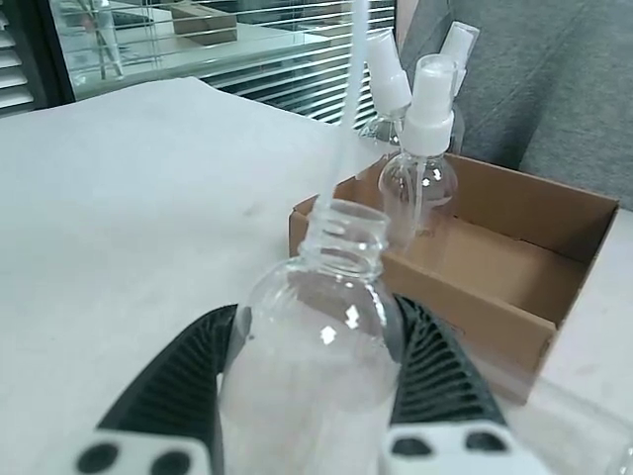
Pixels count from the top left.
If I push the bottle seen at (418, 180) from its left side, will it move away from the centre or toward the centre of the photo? away from the centre
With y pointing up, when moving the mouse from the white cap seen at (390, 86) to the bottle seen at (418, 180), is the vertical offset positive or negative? negative
